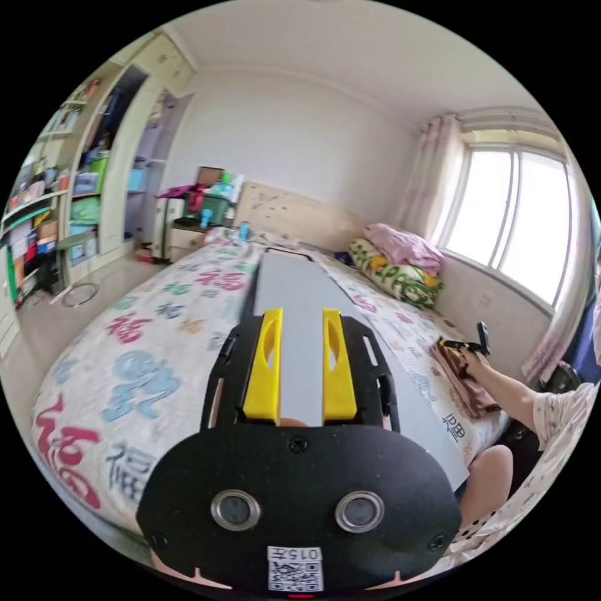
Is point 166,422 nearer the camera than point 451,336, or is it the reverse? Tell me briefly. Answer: Point 166,422 is closest.
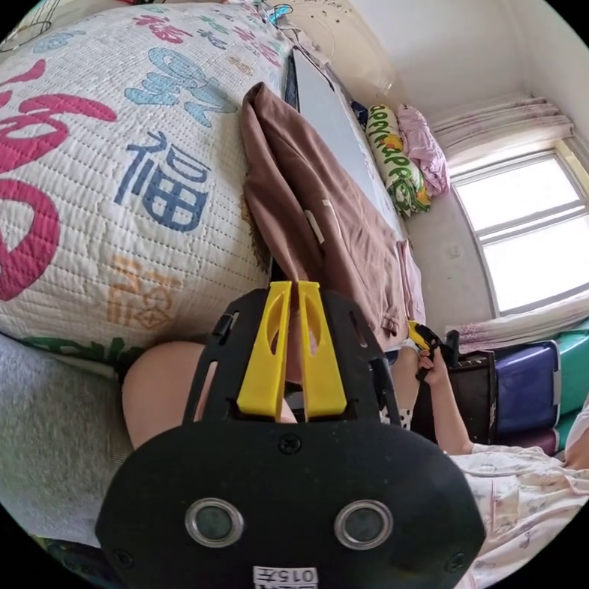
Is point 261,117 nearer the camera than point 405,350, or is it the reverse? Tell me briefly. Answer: Point 261,117 is closest.
